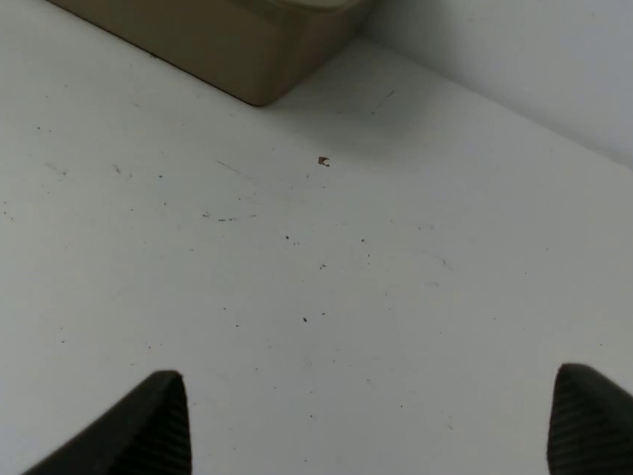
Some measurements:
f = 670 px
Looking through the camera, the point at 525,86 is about 0.566 m away.
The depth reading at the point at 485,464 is 0.287 m.
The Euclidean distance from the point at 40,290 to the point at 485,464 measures 0.204 m.
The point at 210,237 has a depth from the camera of 0.345 m.
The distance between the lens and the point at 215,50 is 0.429 m.
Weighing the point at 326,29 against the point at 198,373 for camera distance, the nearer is the point at 198,373.
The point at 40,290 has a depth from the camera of 0.292 m.
